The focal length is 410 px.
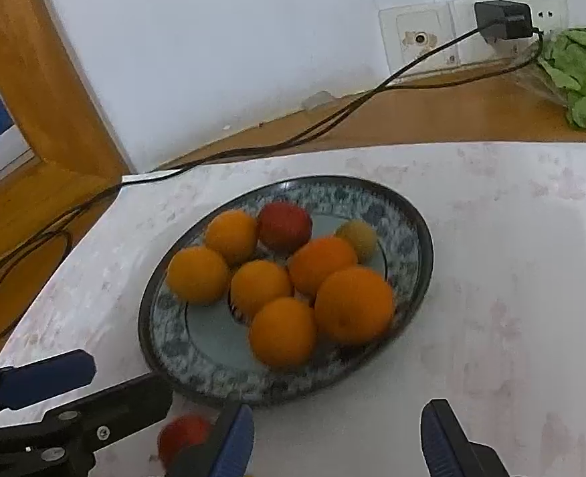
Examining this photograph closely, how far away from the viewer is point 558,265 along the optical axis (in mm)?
191

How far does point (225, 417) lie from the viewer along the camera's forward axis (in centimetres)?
10.3

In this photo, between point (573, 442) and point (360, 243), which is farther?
point (360, 243)

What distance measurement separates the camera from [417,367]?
0.18 metres

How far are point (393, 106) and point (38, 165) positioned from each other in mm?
411

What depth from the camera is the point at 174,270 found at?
0.24m

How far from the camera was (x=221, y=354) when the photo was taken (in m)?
0.21

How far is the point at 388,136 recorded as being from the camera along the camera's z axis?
0.36 metres

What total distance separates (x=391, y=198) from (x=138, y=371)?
0.607 feet

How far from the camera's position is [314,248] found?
208 mm

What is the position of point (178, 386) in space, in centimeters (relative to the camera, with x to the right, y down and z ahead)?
(-5.7, 7.0, 18.7)

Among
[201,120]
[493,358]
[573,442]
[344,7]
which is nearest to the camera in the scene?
[573,442]

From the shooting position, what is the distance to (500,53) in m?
0.44

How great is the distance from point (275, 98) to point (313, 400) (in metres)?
0.37

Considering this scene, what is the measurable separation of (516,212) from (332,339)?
0.15 metres

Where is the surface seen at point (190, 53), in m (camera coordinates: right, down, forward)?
(-0.116, -0.205, 0.415)

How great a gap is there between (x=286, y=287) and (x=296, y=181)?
10.9 cm

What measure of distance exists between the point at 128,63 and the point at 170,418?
37.5 cm

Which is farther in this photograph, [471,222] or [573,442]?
[471,222]

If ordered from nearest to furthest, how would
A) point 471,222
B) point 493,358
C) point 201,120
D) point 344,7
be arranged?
point 493,358 < point 471,222 < point 344,7 < point 201,120

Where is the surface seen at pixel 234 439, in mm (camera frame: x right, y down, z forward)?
(-16, 50, 97)

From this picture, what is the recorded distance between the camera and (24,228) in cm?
46.5
